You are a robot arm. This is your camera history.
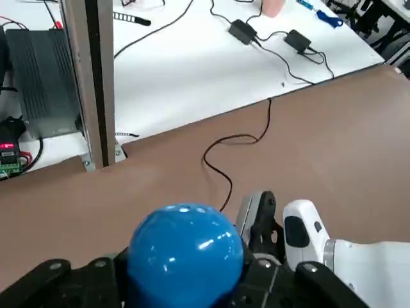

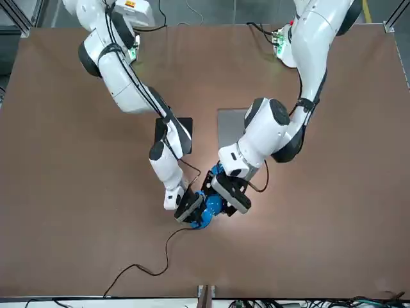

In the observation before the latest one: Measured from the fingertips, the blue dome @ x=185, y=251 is 6 centimetres away.
